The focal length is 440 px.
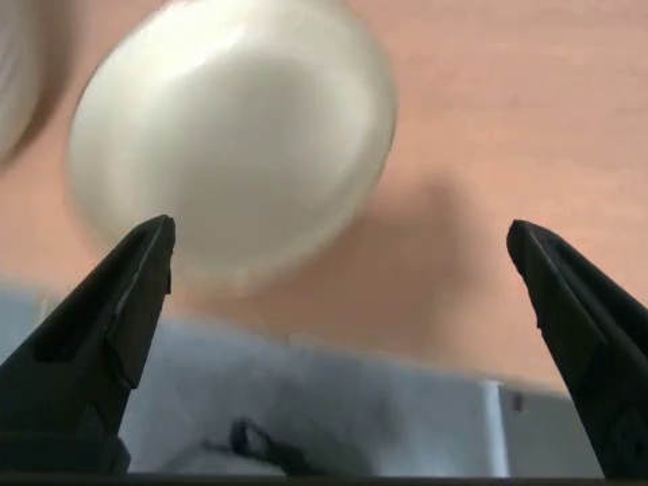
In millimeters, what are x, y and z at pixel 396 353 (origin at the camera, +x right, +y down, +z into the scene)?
(28, 43, 173)

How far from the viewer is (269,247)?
199 millimetres

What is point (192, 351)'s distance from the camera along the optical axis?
0.96 meters

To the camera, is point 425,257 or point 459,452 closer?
point 425,257

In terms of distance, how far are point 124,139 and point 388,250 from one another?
0.457 feet

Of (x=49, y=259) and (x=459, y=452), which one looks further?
(x=459, y=452)

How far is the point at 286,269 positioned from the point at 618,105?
0.17 m

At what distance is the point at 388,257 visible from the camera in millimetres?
187

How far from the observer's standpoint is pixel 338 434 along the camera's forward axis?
33.90 inches

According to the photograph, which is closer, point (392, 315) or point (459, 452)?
point (392, 315)

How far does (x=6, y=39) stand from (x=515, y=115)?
225 mm

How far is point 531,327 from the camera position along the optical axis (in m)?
0.17

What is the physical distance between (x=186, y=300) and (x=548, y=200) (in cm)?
16.2

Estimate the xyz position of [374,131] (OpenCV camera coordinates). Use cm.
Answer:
(2.2, -4.9, 19.3)

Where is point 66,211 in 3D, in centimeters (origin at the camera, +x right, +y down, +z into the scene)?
(-12.7, -1.6, 21.4)

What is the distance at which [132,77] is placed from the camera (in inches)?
8.37

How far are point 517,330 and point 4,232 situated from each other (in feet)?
0.79

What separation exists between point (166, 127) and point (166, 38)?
0.04 m

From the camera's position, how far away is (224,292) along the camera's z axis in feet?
0.62

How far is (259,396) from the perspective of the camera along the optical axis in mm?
906

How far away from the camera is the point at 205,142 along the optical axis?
21.2 centimetres
